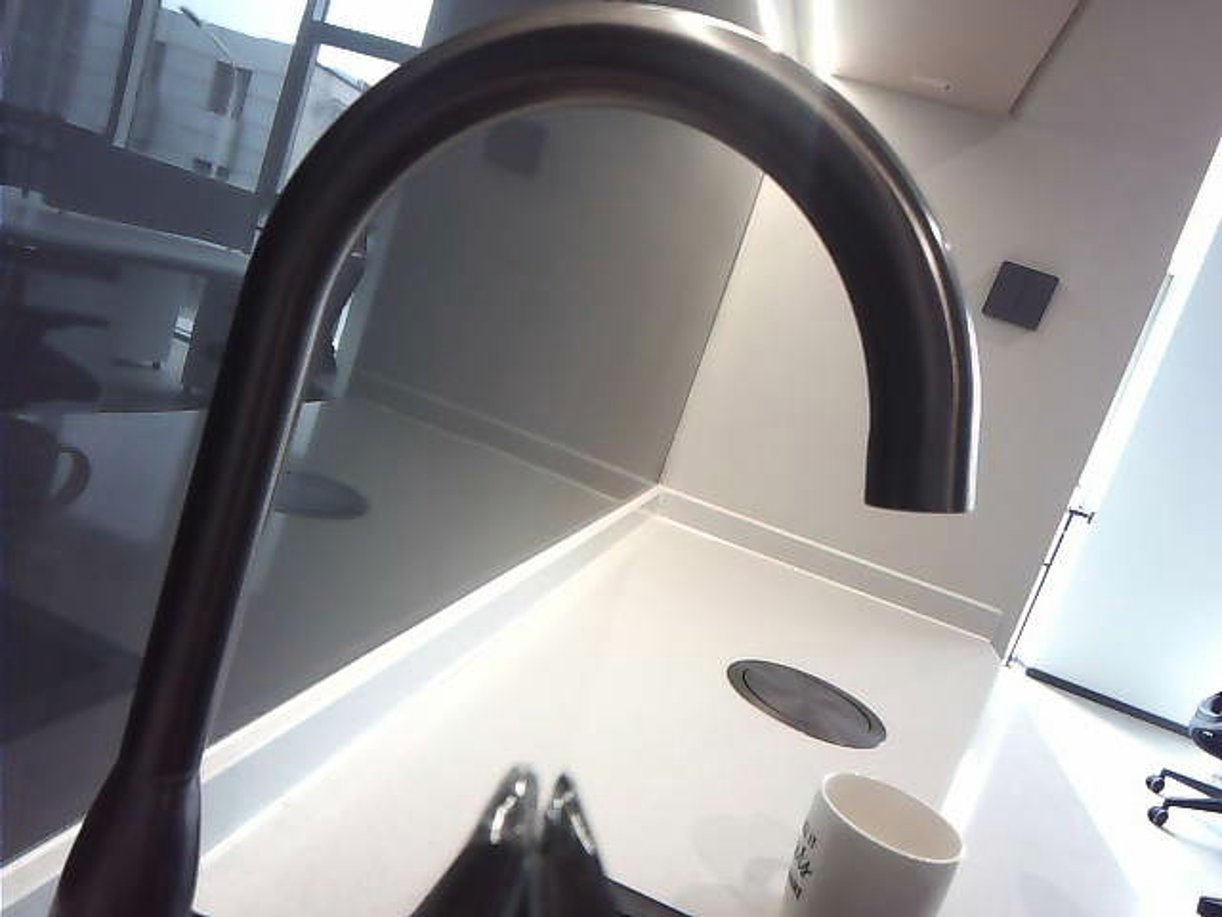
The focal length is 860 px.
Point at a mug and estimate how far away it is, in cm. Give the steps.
Position in the image: (869, 851)
Edges: (797, 845), (961, 845)
Apparent span = 961 − 797 = 164 px
Actual span ≈ 9.4 cm
Distance from the camera = focal length × actual span / apparent span = 860 × 9.4 / 164 = 49.3 cm
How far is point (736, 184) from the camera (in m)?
1.204
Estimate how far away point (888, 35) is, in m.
1.122
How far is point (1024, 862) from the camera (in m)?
0.696
